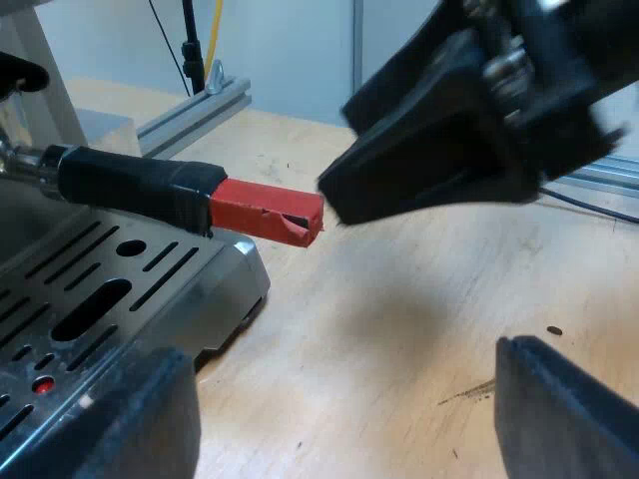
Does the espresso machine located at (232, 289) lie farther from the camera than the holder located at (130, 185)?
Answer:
yep
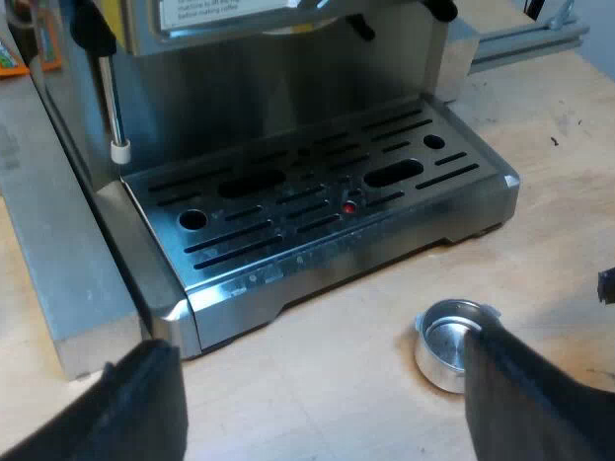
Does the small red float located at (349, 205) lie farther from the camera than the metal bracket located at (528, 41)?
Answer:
nope
